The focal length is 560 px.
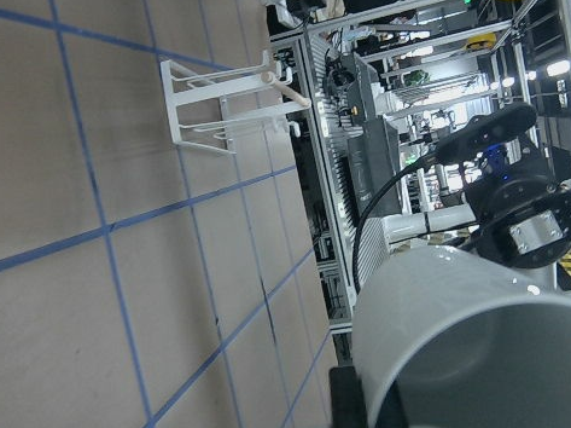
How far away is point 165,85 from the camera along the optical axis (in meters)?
0.88

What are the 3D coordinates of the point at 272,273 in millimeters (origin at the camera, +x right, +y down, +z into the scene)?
(-28, 129, 1212)

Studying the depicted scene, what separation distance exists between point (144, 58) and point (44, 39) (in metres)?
0.22

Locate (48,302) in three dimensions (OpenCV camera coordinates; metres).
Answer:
(-0.231, 0.087, 0.564)

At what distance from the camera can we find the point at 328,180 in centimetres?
210.9

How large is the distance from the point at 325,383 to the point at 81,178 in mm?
1000

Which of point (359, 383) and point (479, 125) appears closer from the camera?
point (359, 383)

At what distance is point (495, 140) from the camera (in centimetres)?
43.0

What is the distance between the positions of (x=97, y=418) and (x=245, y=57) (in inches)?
35.64

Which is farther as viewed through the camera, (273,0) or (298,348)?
(273,0)

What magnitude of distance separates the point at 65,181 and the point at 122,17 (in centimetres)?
29.9

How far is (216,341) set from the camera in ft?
2.95

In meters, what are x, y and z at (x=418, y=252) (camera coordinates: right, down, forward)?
(0.049, 0.014, 0.204)

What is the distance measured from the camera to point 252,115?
105.8 cm

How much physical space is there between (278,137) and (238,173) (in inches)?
13.63

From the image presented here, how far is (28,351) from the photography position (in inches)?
20.81

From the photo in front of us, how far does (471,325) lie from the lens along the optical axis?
0.22 metres

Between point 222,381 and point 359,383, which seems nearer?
point 359,383

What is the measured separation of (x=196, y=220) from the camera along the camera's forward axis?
0.91m

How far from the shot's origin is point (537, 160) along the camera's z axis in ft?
1.38

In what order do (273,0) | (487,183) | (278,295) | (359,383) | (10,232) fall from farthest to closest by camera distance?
1. (273,0)
2. (278,295)
3. (10,232)
4. (487,183)
5. (359,383)

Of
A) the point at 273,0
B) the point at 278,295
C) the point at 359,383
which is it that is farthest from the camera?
the point at 273,0

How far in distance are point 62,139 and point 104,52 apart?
0.557 ft
